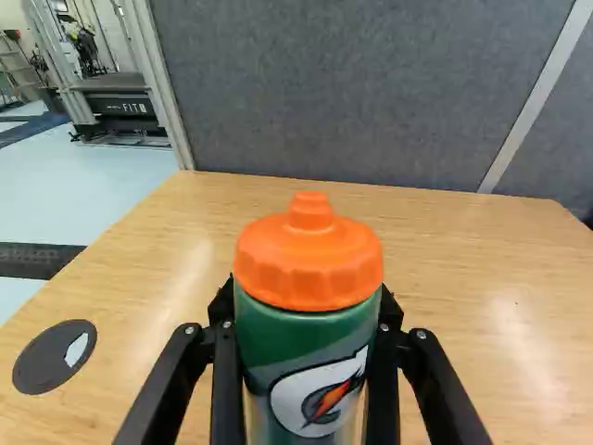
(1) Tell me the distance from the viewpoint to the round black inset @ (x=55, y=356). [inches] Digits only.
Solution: 10.1
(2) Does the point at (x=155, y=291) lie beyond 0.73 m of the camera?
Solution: No.
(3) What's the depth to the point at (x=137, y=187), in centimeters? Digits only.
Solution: 193.4
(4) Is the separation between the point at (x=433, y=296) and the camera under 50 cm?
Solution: Yes.
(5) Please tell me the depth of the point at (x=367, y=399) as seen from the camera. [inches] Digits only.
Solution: 3.6
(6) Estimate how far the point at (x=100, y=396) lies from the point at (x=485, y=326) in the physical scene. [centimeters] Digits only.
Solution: 48.2
